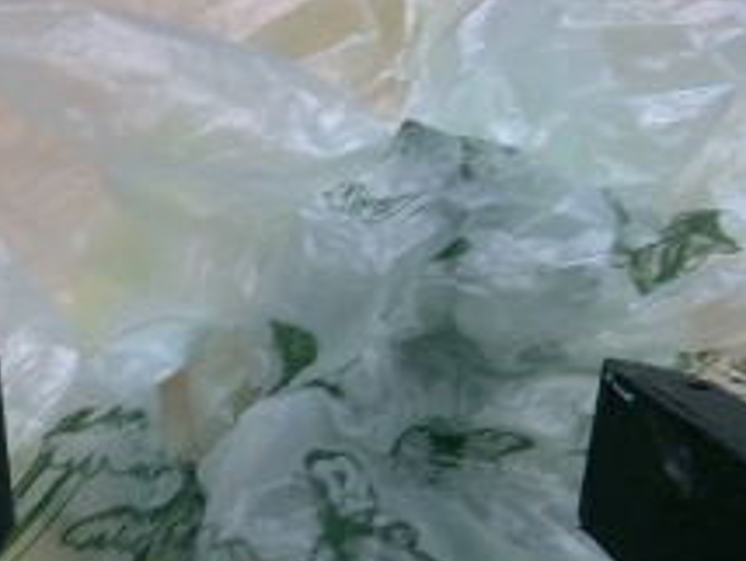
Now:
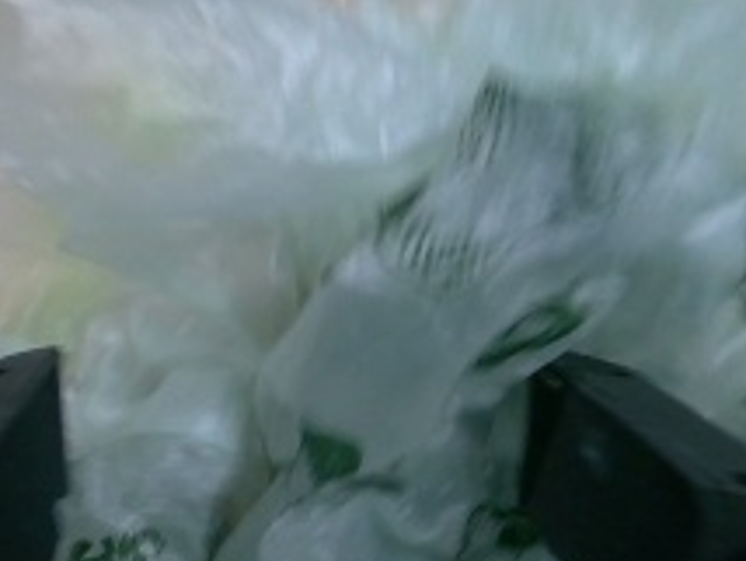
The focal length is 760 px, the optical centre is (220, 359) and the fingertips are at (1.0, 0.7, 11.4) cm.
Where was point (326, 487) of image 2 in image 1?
[290, 382]
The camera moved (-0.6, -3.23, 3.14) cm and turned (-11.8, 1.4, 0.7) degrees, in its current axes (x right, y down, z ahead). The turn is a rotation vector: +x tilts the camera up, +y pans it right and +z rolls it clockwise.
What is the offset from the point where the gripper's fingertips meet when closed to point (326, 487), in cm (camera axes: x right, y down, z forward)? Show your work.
In image 1: (290, 382)
Lens distortion: small
Without the rotation = (290, 382) rotated by (11.8, -1.4, -0.7) degrees = (271, 223)
Parallax in y = 223 - 487 = -264 px
Pixels from centre = 223 - 359 = -136 px
Depth = (focal length * move down - pixels from centre * move ahead) / parallax = (760 * (-3.23) - (-136) * 3.14) / (-264) = (-2454.8 - (-427.04)) / (-264) = -2027.76 / (-264) = 7.7 cm
Right of the camera = (x - centre x) * depth / focal length = (326 - 220) * 7.7 / 760 = 1.1 cm
Down from the camera = (y - centre y) * depth / focal length = (487 - 359) * 7.7 / 760 = 1.3 cm
From the fingertips = (right, down, depth) - fingertips = (1.1, 1.3, 7.7) - (1.0, 0.7, 11.4) = (0.1, 0.6, -3.7) cm
If I closed now, would that point be between the fingertips? maybe
